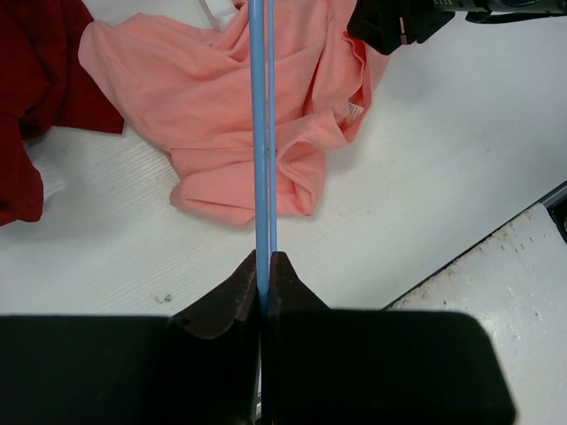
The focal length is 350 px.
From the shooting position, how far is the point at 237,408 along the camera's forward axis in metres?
0.069

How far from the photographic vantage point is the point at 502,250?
443mm

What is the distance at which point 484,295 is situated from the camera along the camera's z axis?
43.2cm

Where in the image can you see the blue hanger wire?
(261, 133)

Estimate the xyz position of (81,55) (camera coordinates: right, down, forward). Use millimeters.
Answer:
(-198, -162, 340)

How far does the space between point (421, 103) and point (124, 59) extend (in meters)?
0.353

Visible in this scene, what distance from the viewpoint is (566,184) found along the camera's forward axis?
0.473m

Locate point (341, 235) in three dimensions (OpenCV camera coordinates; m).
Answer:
(0.072, 0.020, 0.405)

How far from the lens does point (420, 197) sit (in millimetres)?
429

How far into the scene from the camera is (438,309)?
41.9cm

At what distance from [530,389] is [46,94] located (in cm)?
64.5

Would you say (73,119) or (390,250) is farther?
(390,250)

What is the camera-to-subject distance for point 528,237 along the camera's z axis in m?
0.451

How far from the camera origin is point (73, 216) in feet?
1.160

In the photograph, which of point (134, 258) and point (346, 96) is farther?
point (346, 96)

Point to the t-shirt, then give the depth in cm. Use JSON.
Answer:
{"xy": [213, 97], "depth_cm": 35.9}

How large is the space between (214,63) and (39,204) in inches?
8.67

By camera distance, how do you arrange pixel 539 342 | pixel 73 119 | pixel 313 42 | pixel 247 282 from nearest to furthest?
pixel 247 282 < pixel 73 119 < pixel 313 42 < pixel 539 342

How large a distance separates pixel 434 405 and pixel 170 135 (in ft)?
1.197
